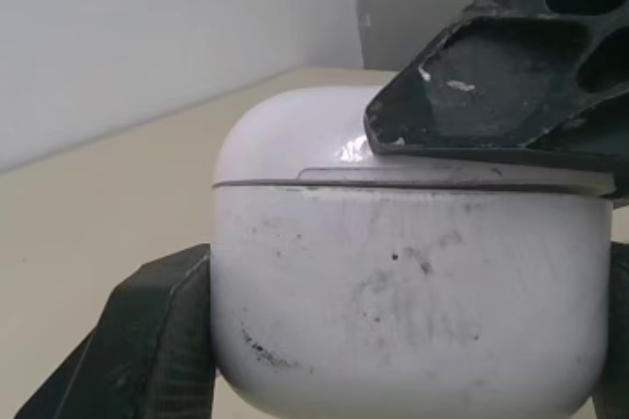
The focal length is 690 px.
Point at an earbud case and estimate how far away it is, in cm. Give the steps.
Position in the image: (395, 275)
Endpoints: (210, 251), (608, 271)
Size in pixels = √((608 - 210)² + (271 - 251)²) = 399 px
Physical size ≈ 4.8 cm
Depth = focal length × physical size / size in pixels = 690 × 4.8 / 399 = 8.3 cm
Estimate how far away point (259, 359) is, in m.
0.08
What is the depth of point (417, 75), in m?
0.08
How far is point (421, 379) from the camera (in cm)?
7.7
